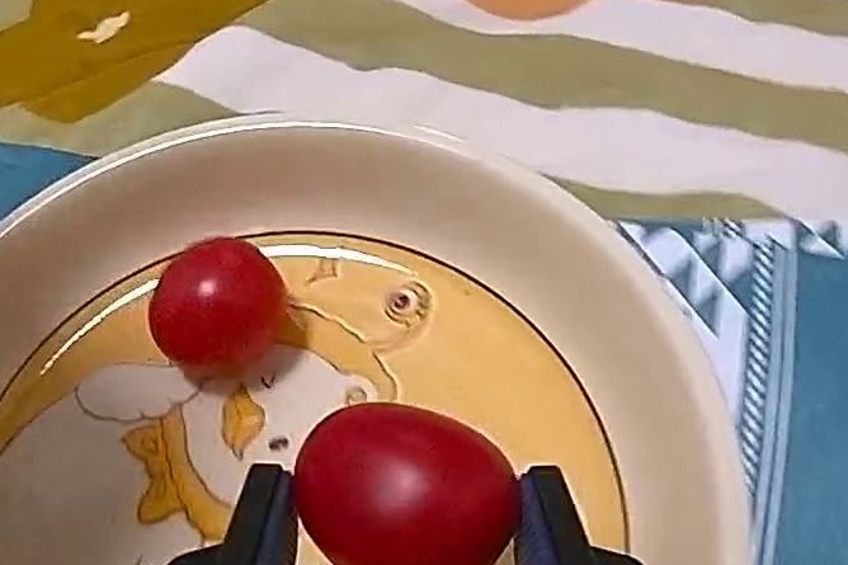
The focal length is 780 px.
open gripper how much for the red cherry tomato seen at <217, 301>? About 3.1 centimeters.
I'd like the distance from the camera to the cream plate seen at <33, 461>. About 17.9 centimeters.
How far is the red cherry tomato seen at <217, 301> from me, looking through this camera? About 17.2 centimeters.
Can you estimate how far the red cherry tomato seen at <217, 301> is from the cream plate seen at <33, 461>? About 6.6 centimeters.
